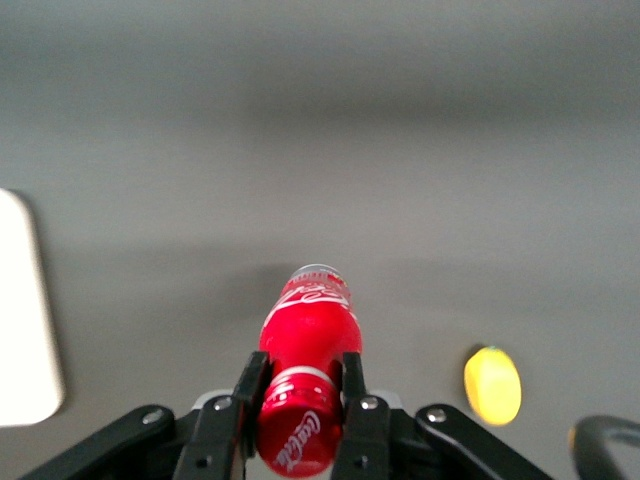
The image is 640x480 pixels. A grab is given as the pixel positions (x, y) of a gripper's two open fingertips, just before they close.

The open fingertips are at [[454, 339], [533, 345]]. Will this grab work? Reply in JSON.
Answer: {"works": false, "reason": "slips"}

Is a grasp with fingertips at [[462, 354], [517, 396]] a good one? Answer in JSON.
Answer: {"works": true}

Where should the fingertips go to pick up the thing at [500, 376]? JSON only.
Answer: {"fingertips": [[466, 409], [509, 345]]}

